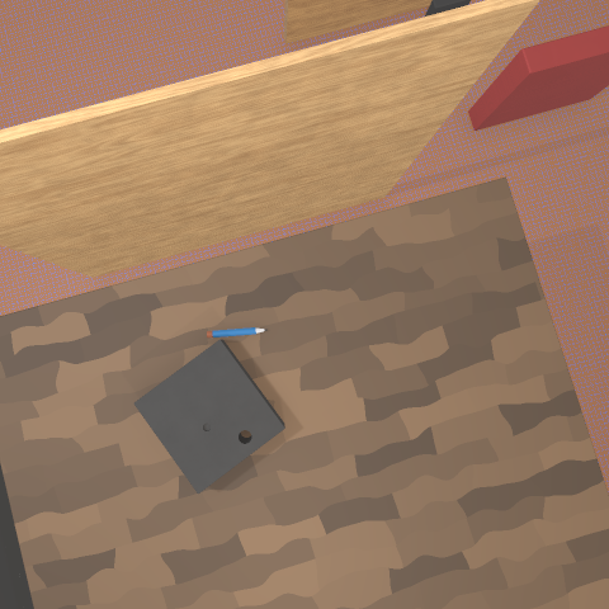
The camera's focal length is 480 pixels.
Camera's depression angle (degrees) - 84 deg
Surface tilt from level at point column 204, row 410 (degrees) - 0 deg
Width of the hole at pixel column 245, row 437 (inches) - 1.0 in
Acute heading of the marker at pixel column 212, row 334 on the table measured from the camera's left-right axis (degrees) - 5 deg
